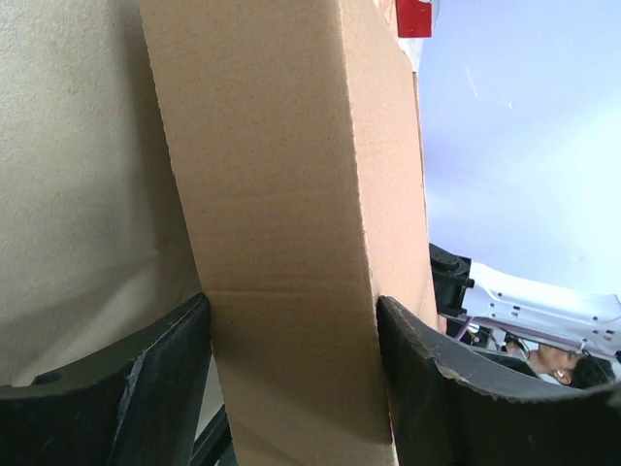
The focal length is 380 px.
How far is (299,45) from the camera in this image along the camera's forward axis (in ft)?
0.336

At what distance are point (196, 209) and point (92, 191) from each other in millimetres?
43

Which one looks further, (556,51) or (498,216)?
(498,216)

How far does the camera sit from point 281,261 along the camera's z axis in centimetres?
11.7

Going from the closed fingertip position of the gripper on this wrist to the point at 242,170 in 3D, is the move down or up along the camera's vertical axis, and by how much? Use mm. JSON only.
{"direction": "up", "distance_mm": 44}

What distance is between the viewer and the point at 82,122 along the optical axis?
0.125m

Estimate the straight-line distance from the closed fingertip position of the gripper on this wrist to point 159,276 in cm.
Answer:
7.2

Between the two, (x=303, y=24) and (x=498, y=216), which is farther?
(x=498, y=216)

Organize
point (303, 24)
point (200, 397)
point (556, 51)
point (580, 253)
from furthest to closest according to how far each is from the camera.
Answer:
point (580, 253), point (556, 51), point (200, 397), point (303, 24)

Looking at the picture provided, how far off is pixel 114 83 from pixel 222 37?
0.051 m

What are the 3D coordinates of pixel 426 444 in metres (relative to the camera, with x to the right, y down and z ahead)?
(0.024, 0.046, 0.083)

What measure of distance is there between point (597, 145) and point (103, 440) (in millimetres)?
824

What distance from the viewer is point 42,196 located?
0.118 m

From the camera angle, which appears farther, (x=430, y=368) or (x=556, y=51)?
(x=556, y=51)

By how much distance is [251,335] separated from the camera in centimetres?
12.8

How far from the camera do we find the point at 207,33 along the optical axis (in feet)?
0.358

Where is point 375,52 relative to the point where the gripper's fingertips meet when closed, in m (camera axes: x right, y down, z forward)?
(0.033, -0.101, 0.009)

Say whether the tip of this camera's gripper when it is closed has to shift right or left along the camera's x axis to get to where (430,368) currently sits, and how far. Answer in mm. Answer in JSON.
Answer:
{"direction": "right", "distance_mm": 32}

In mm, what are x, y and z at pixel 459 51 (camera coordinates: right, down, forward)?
(260, -335, 682)

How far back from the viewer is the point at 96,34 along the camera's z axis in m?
0.123

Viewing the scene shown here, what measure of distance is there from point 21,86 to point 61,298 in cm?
7.0

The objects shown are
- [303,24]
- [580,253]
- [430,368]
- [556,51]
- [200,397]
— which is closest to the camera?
[430,368]

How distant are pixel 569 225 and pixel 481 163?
20.8 cm

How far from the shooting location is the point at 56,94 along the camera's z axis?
4.55 inches

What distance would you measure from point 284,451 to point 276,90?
0.123 metres

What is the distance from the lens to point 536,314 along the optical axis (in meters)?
0.487

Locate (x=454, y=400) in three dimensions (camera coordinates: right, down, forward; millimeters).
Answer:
(24, 29, 66)
